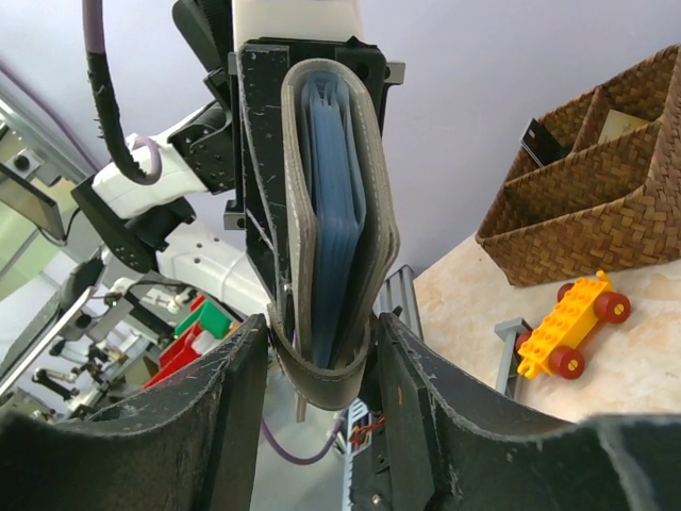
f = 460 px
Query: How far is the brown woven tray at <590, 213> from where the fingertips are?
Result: About 357 mm
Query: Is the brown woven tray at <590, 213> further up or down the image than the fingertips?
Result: Up
